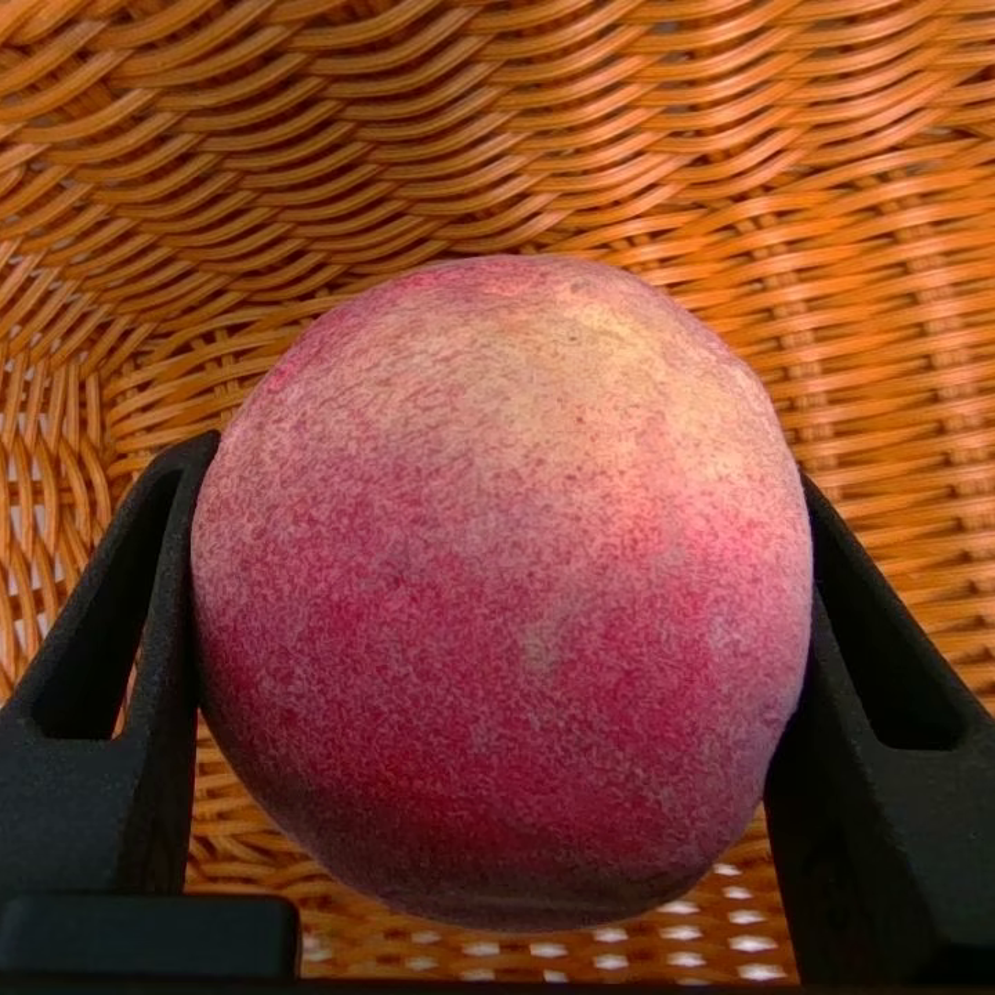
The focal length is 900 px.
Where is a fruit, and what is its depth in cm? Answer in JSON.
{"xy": [502, 543], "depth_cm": 8.0}
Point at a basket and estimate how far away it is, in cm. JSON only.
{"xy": [10, 219], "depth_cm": 17.1}
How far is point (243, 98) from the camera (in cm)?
15.0
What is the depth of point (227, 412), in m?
0.203
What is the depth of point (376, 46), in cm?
14.2
